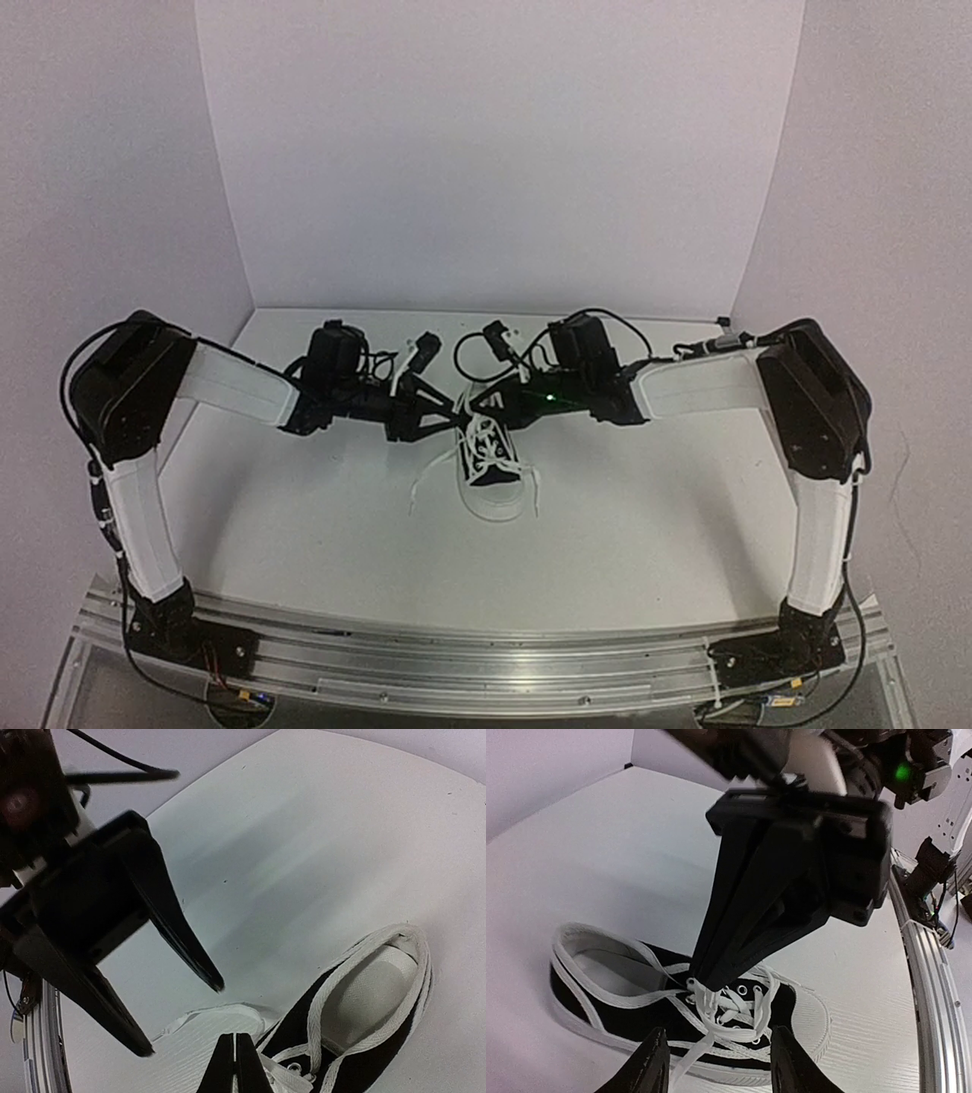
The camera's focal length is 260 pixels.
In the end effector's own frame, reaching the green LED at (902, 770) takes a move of 0.135 m to the right, 0.119 m up and 0.112 m forward.
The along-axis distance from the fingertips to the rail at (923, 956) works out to 0.213 m.
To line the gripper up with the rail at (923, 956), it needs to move 0.341 m to the right.
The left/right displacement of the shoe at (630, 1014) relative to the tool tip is 0.057 m to the left.
